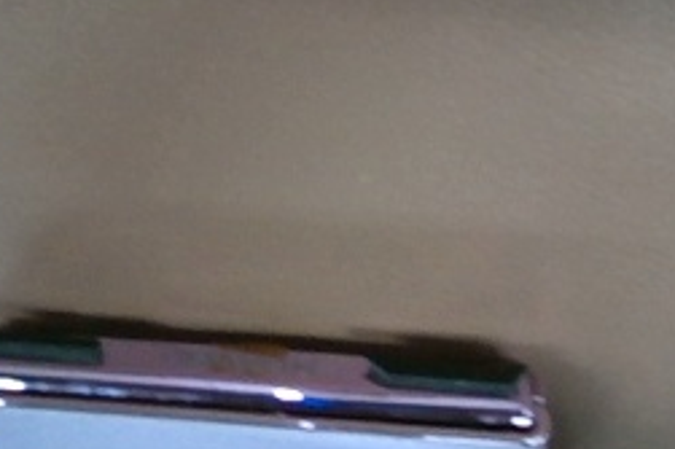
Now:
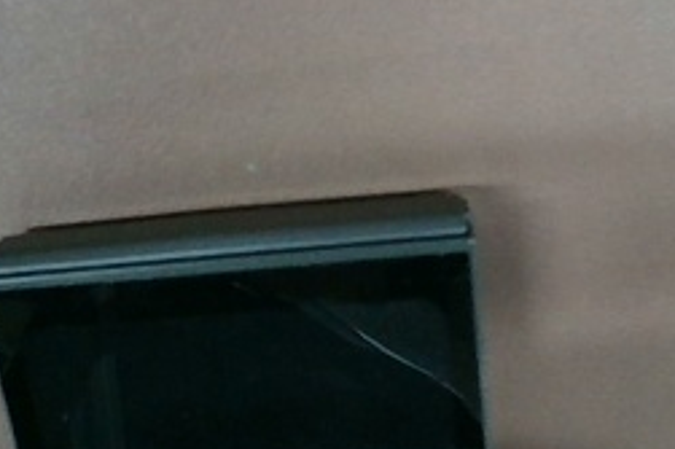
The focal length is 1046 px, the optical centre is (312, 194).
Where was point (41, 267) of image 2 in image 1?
moved
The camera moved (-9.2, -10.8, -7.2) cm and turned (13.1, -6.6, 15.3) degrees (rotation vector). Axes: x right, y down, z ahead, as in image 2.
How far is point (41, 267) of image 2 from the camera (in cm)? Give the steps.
Same point in image 1: it moved, so can't triangulate
Depth by eye ≈ 14.6 cm
